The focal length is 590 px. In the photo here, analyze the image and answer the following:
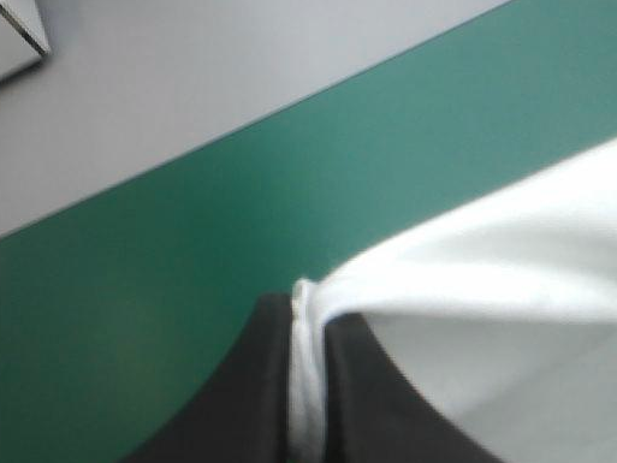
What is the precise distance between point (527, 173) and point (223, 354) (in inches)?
11.77

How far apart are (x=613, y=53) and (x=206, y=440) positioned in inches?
23.30

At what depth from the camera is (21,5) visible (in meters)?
2.038

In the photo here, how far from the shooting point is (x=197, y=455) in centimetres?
6.8

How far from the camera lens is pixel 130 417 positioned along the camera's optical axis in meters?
0.495

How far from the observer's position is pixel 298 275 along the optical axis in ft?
1.701

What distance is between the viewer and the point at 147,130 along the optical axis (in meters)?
1.768

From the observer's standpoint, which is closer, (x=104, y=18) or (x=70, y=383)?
(x=70, y=383)

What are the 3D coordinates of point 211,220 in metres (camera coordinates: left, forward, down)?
(0.093, 0.568, -0.011)

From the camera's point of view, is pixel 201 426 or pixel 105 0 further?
pixel 105 0

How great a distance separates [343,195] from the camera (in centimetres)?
54.6

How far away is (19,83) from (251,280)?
1854 mm

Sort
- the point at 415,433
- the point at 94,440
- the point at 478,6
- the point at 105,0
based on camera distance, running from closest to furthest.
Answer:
the point at 415,433
the point at 94,440
the point at 478,6
the point at 105,0

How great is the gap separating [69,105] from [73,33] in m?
0.356

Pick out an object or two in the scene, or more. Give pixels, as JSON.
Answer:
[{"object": "white cloth", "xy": [526, 295]}]

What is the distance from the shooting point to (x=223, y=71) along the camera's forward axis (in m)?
1.788

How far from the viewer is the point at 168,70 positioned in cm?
186.1

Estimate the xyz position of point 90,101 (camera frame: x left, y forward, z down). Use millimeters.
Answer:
(702, 1892, -420)
